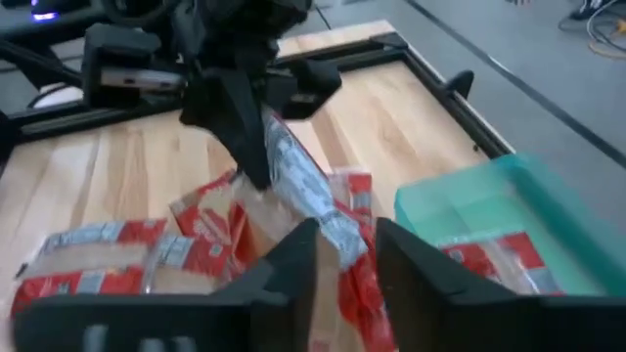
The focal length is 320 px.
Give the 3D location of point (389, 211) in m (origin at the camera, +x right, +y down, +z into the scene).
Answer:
(0.098, 0.045, 0.428)

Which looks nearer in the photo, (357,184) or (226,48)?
(226,48)

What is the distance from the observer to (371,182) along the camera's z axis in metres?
0.445

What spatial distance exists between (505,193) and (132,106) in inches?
17.00

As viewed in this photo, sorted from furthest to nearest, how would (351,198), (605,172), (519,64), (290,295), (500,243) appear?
(519,64)
(605,172)
(351,198)
(500,243)
(290,295)

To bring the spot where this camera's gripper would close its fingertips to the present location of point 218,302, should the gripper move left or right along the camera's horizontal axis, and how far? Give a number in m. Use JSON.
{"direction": "left", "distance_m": 0.022}

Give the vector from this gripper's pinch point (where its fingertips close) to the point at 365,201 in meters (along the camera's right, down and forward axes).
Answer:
(0.054, 0.013, 0.315)

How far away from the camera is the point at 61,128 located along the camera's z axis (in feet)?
1.750

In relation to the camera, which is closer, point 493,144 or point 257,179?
point 257,179

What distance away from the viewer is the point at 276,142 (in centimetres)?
21.8

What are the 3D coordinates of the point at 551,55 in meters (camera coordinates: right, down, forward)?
(1.628, -0.855, 2.194)

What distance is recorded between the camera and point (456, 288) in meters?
0.061

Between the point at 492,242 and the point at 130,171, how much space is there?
0.509 meters

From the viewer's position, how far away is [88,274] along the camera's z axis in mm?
357

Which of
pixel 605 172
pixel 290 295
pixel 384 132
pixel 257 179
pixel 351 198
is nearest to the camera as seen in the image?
pixel 290 295

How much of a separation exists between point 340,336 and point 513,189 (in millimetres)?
290

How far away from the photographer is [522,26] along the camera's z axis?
245.3cm

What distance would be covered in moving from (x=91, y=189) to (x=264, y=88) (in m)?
0.373

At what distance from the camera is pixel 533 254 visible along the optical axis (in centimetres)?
35.6

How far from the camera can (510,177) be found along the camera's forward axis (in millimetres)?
407

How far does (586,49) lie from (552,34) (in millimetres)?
257

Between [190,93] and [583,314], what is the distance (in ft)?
0.777

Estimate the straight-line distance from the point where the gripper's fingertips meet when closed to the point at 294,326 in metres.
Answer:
0.049

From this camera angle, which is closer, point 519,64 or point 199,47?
point 199,47

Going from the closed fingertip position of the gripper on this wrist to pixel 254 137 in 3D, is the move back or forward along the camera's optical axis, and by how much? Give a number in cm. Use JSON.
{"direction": "forward", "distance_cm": 11.1}

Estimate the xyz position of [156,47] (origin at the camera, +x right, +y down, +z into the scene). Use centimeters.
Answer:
(-9.9, -8.1, 19.6)

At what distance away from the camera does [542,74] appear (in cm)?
205.8
